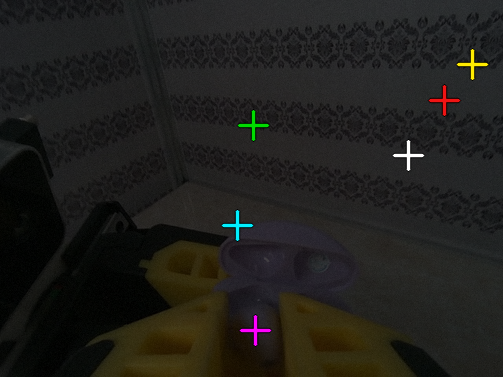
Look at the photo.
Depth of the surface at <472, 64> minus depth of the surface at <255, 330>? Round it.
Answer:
The depth of the surface at <472, 64> exceeds that of the surface at <255, 330> by 14 in.
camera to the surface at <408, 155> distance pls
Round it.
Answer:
Measured from the camera, the surface at <408, 155> is 21 in away.
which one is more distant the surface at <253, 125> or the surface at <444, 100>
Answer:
Ranking the surface at <253, 125> and the surface at <444, 100> by depth, the farther comes out as the surface at <253, 125>.
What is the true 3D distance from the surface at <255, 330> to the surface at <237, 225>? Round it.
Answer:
From the surface at <255, 330> to the surface at <237, 225> it is 24 in.
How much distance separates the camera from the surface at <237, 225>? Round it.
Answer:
Relative to the camera, the surface at <237, 225> sits at a depth of 27 in.
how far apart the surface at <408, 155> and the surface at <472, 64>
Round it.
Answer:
Straight-line distance, the surface at <408, 155> to the surface at <472, 64>: 6 in.
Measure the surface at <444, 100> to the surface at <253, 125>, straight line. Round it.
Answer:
Taking depth into account, the surface at <444, 100> and the surface at <253, 125> are 15 in apart.
